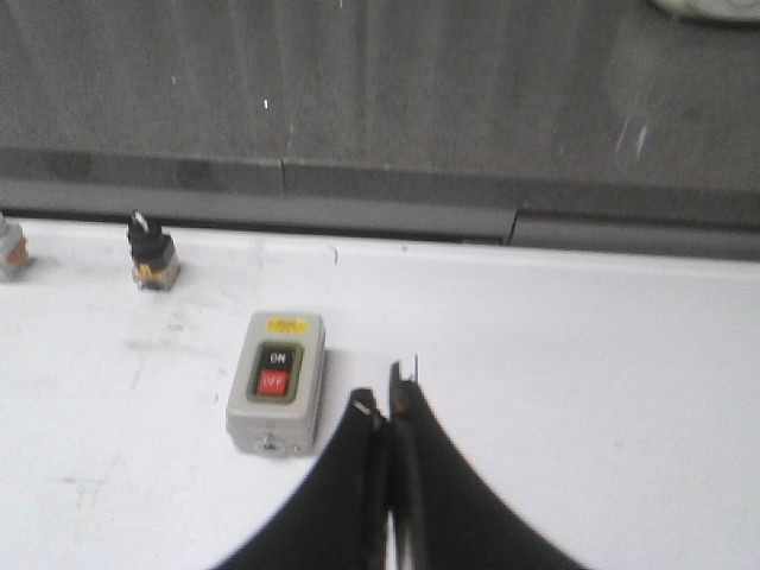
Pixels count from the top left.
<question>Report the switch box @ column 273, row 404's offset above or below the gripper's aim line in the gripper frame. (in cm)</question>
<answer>Move 14.8 centimeters down.</answer>
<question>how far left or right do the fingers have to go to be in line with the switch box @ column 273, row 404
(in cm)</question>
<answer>That's 7.3 centimeters left.</answer>
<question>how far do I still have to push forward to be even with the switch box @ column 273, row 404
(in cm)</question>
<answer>The switch box @ column 273, row 404 is 23.5 centimeters ahead.</answer>
